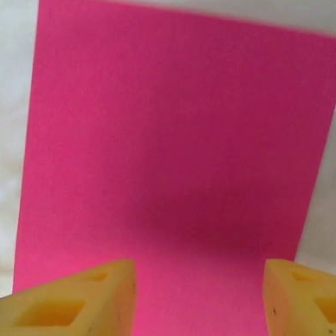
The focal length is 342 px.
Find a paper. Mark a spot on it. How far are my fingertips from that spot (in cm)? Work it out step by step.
Where the fingertips would meet: pixel (200, 275), depth: about 9.3 cm
Paper: pixel (181, 152), depth: about 10.5 cm
Forward = object depth - fingertip depth = 10.5 - 9.3 = 1.2 cm
Right of the fingertips: about -0.6 cm
Down from the fingertips: about -3.3 cm
Straight-line distance = sqrt(forward^2 + right^2 + down^2) = sqrt(1.2^2 + (-0.6)^2 + (-3.3)^2) = 3.6 cm
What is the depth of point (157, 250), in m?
0.112
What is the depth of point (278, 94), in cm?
9.7
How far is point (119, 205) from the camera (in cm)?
11.2
